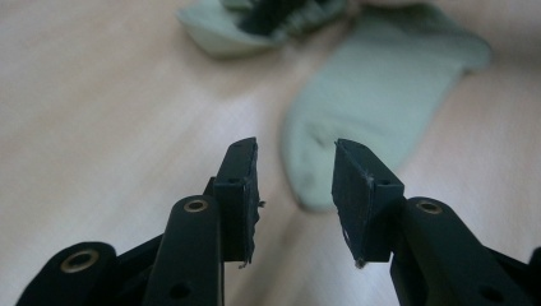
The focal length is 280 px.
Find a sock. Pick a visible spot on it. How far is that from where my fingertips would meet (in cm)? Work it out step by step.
Where the fingertips would meet: pixel (294, 171), depth ≈ 11.4 cm
Sock: pixel (370, 98), depth ≈ 18.1 cm
Forward = object depth - fingertip depth = 18.1 - 11.4 = 6.7 cm
Right of the fingertips ≈ 5.6 cm
Down from the fingertips ≈ -4.3 cm
Total distance = sqrt(forward^2 + right^2 + down^2) = sqrt(6.7^2 + 5.6^2 + (-4.3)^2) = 9.7 cm
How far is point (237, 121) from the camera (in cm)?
17.1
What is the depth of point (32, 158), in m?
0.156
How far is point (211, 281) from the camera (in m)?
0.049
